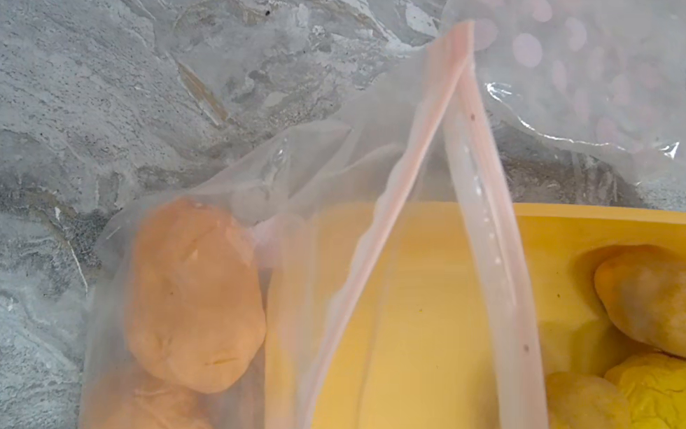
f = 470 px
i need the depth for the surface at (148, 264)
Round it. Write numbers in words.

twenty-one centimetres

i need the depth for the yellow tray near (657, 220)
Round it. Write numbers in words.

thirty-two centimetres

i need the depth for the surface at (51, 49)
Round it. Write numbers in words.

twenty-seven centimetres

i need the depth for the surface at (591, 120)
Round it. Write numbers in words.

thirty-nine centimetres

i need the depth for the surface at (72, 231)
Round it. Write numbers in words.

twenty-five centimetres

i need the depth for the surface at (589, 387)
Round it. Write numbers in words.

twenty-eight centimetres

